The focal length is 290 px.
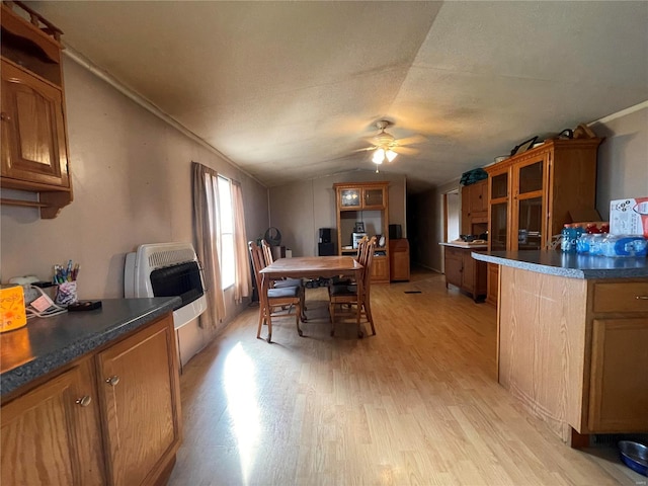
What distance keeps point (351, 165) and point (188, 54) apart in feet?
14.0

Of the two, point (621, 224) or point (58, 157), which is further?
point (621, 224)

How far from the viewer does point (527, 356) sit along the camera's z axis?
176 centimetres

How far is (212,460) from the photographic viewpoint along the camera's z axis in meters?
1.45

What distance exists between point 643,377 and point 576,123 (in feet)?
7.90

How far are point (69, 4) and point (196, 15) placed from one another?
473 mm

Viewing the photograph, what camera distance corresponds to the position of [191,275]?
2.25 m

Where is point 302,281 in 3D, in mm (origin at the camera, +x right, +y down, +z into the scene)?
(-272, 487, 3623)

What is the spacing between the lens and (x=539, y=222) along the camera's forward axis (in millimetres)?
2998

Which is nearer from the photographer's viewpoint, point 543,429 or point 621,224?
point 543,429

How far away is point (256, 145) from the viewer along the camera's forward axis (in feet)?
11.0

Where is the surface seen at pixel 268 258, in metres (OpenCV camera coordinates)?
(-0.73, 0.21, 3.86)

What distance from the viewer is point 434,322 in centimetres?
338

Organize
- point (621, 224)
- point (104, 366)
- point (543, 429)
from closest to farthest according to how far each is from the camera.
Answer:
point (104, 366)
point (543, 429)
point (621, 224)

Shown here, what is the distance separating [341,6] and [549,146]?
8.08 ft

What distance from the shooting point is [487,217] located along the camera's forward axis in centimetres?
425

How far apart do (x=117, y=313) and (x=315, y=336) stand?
85.2 inches

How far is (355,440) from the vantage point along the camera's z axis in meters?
1.55

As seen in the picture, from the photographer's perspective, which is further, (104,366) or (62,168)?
(62,168)

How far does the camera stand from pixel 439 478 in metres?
1.31

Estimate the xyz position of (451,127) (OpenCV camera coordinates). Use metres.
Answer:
(1.41, -1.28, 3.21)

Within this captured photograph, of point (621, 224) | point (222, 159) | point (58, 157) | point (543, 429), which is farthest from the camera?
point (222, 159)

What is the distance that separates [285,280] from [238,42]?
9.23 feet
